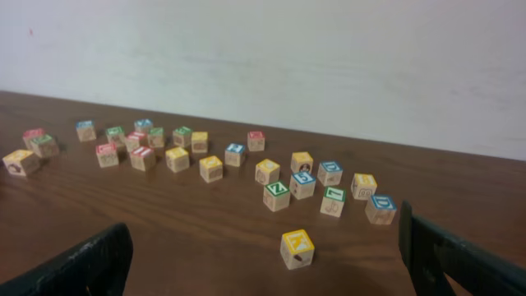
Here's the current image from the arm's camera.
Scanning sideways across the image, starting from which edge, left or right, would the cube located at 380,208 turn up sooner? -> right
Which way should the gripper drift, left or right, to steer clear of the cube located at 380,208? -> left
